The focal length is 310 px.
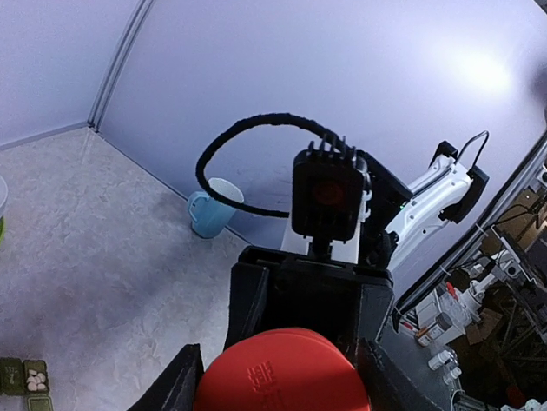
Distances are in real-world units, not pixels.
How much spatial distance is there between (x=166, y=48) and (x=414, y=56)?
587mm

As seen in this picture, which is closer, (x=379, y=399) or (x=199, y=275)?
(x=379, y=399)

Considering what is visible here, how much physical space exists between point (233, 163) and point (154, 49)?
14.35 inches

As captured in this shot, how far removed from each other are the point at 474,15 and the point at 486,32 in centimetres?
4.9

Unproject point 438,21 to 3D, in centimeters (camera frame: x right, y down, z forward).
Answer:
(36.0, -40.5, 52.3)

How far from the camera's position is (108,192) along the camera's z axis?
56.7cm

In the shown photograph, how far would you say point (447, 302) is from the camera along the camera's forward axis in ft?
2.598

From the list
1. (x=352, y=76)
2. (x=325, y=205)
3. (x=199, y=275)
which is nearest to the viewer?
(x=325, y=205)

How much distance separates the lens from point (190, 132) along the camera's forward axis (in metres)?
0.733

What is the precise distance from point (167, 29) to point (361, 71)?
0.482 m

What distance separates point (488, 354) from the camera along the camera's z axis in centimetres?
226.3

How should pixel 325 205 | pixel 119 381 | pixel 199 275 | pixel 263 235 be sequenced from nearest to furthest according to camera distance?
pixel 325 205
pixel 119 381
pixel 199 275
pixel 263 235

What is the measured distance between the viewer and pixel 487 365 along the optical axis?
7.305ft

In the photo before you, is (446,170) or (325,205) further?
(446,170)

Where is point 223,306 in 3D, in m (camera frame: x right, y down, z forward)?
(-0.088, 0.177, 0.518)

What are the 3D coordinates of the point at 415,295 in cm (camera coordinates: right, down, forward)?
(39.1, 24.9, 76.1)

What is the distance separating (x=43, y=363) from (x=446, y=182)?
1.837ft

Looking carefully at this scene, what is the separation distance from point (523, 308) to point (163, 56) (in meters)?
4.154

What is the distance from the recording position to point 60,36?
460mm

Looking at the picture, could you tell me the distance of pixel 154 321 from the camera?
411mm

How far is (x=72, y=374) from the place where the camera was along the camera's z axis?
27.3 centimetres

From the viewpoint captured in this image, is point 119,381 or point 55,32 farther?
point 55,32

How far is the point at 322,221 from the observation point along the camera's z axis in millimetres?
159
